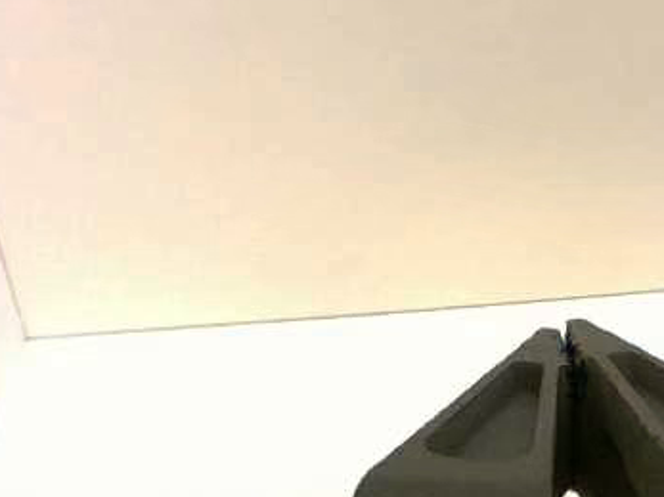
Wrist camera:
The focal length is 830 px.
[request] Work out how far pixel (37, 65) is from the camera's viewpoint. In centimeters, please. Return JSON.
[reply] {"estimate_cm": 58.5}
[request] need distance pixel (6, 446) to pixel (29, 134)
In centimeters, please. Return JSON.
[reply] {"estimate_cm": 21.2}
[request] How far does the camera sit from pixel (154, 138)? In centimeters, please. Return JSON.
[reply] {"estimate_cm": 61.3}
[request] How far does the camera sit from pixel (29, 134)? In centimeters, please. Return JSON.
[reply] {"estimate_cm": 61.5}
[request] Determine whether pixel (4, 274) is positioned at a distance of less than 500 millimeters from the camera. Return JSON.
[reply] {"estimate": false}
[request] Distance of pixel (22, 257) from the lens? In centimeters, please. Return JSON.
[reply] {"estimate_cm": 67.1}
